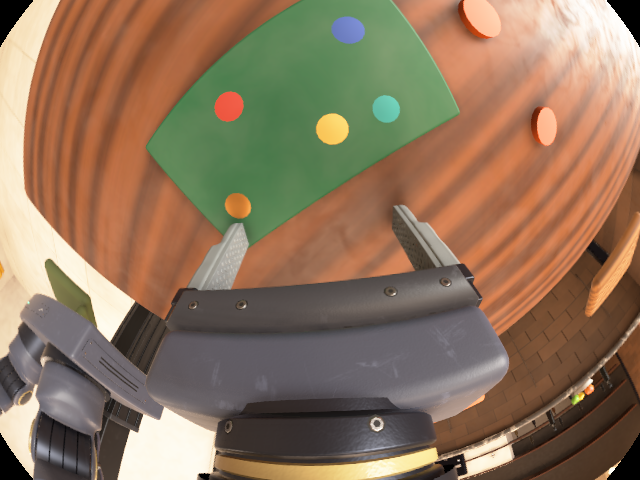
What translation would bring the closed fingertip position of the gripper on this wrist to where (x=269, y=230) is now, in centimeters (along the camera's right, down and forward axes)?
(-3.6, 0.4, 0.1)

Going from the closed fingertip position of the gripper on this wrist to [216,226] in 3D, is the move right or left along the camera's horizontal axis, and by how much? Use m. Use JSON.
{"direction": "left", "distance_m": 0.079}

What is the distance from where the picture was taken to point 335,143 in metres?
0.132

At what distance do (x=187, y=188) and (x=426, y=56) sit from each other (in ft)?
0.619

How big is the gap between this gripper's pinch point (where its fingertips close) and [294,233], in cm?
2.1

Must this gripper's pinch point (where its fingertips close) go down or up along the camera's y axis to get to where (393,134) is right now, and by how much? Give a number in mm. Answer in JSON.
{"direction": "up", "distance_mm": 56}

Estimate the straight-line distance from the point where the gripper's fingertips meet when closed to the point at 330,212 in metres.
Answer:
0.013

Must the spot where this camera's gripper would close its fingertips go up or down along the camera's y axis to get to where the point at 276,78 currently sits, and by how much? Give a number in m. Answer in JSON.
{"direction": "up", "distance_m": 0.085}

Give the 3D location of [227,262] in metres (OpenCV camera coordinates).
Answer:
(-0.055, 0.013, 0.127)

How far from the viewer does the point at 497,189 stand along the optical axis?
0.150m

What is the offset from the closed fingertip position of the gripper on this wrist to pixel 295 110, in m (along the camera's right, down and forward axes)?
(-0.013, -0.067, -0.043)

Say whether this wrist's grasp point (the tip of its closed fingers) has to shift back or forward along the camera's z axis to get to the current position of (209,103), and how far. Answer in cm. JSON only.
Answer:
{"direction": "back", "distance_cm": 5.0}

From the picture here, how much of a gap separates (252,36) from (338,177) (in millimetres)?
110

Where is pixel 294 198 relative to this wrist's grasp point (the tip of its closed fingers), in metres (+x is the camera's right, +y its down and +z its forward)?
(-0.016, -0.018, -0.012)

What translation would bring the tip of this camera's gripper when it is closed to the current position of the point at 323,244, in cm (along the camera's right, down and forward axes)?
(0.4, 1.4, 1.5)

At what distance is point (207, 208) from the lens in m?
0.154

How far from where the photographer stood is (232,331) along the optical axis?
0.064m

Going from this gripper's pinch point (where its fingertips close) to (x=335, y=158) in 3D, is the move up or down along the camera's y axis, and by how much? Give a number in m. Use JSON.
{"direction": "up", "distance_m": 0.041}

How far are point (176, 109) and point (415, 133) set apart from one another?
0.161m

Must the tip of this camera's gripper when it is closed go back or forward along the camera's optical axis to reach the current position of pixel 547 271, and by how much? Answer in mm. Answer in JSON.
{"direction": "forward", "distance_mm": 46}
